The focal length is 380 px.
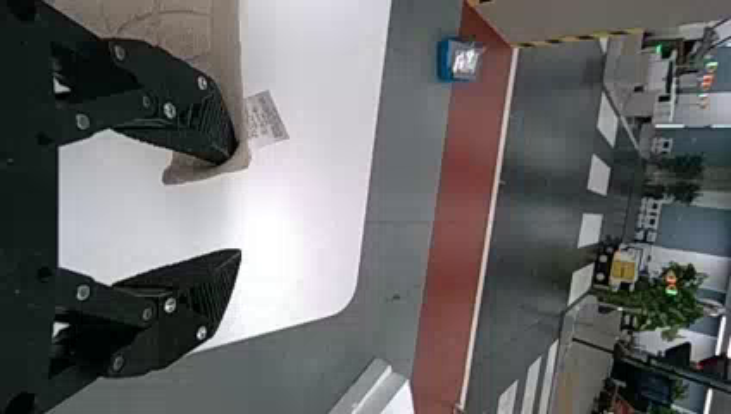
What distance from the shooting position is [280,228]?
387mm

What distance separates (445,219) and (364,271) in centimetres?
77.2

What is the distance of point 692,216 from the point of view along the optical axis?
34.542 feet

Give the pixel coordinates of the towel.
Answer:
(162,30)

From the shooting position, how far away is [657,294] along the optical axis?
721.3 cm

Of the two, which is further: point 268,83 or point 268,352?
point 268,352

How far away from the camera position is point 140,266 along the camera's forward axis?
290 millimetres

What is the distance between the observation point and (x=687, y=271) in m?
7.822

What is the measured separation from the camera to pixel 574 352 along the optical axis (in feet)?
20.367

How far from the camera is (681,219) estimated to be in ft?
34.960

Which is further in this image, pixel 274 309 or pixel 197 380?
pixel 197 380

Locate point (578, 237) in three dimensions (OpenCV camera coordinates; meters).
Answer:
(3.115, 0.477, 5.595)

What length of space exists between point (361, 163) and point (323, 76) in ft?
0.376

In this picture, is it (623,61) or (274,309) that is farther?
(623,61)

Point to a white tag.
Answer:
[266,119]

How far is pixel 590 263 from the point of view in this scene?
6.710m

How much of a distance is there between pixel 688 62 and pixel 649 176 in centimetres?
412.3

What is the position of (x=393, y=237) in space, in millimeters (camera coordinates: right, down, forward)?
(118, 164, 1946)

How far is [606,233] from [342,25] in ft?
28.879
